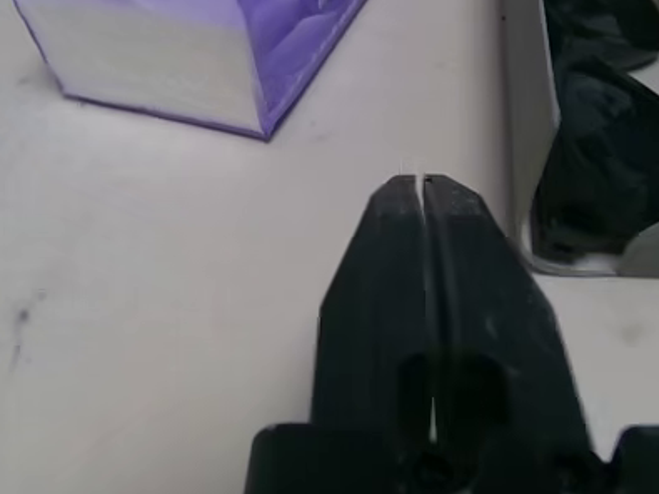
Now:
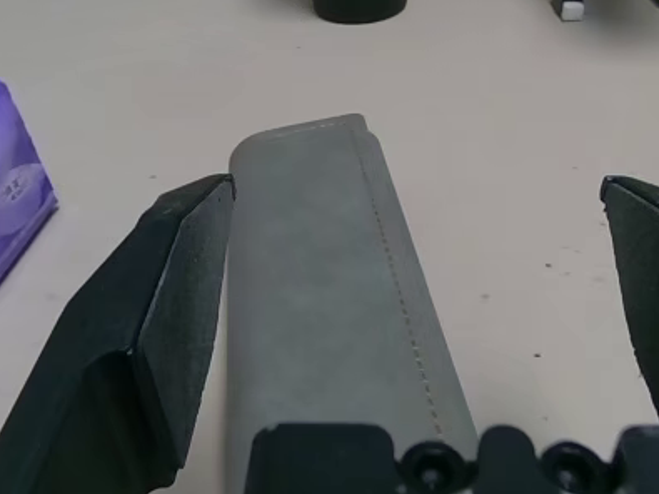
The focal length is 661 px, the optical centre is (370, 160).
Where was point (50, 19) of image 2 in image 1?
out of view
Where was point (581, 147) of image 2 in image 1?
out of view
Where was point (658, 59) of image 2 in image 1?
out of view
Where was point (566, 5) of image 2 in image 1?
out of view
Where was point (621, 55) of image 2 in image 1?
out of view
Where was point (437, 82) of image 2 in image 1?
out of view
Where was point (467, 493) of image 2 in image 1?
on the gripper
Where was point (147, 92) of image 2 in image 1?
out of view
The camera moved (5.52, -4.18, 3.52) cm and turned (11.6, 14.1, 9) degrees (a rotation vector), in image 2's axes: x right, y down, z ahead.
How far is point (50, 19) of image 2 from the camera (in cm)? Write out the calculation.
Same point in image 1: out of view, so can't triangulate
Depth ≈ 46.4 cm
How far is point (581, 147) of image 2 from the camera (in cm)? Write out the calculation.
Same point in image 1: out of view, so can't triangulate
Depth ≈ 29.2 cm
